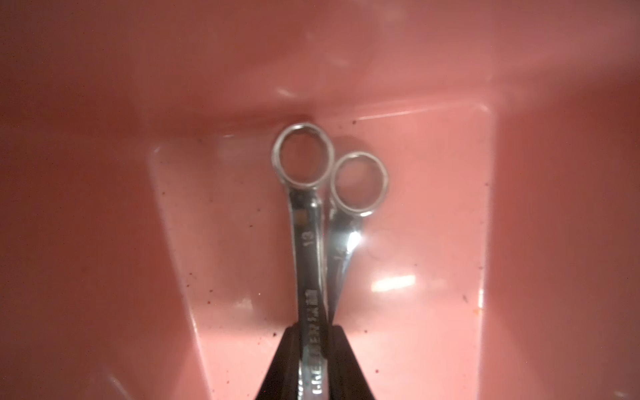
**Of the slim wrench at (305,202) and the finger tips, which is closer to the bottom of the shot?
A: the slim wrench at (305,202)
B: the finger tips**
B

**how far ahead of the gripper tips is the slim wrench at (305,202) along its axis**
1.7 cm

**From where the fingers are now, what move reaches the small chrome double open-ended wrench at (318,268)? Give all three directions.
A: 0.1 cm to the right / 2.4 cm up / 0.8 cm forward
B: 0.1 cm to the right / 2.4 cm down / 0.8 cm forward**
A

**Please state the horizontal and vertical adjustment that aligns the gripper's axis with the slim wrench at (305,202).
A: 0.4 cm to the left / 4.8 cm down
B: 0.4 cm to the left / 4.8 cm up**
B

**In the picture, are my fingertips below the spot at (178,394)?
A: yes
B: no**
B

